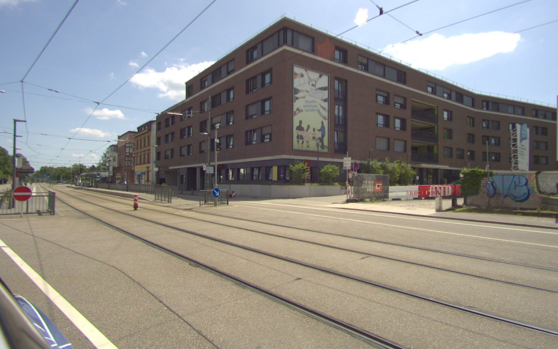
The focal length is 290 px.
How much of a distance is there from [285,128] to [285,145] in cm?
160

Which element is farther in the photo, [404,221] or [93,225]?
[404,221]

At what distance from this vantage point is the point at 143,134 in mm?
65629

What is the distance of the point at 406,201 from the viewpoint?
2110 centimetres

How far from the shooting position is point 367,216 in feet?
42.6

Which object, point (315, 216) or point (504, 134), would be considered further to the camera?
point (504, 134)

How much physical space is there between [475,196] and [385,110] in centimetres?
2564

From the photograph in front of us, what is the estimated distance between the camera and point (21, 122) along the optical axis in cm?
1529

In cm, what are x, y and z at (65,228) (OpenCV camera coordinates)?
(-665, 164, 904)

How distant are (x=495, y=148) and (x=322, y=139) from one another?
42.3 metres

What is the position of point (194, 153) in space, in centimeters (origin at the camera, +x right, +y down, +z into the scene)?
(-1285, -315, 4443)

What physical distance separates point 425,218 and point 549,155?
6924 centimetres

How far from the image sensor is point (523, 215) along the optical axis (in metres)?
13.3

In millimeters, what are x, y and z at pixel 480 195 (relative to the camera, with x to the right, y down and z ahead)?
(9583, 971, 14120)

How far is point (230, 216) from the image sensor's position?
42.7 feet

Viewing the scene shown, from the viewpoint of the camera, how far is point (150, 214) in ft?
44.1

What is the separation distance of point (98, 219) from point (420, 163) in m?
41.4

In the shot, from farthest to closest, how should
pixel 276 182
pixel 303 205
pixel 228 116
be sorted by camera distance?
1. pixel 228 116
2. pixel 276 182
3. pixel 303 205

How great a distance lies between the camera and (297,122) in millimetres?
29774

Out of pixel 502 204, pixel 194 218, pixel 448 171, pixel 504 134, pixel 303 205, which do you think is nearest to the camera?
pixel 194 218

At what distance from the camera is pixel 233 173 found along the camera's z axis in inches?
1403

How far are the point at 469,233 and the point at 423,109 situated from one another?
4440cm
